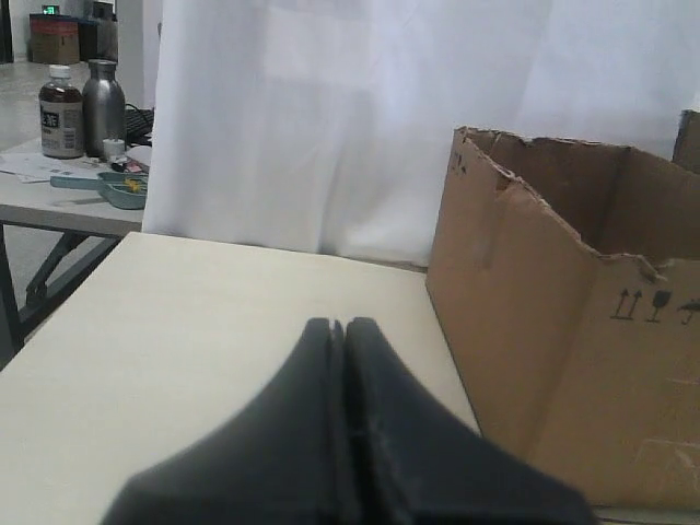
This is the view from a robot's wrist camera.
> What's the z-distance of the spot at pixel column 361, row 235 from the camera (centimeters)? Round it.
around 71 cm
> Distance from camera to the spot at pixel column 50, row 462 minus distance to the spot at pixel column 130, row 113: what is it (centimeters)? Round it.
around -102 cm
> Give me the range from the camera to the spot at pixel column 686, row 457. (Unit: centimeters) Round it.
around 34 cm
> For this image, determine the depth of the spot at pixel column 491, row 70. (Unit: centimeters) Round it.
around 63 cm
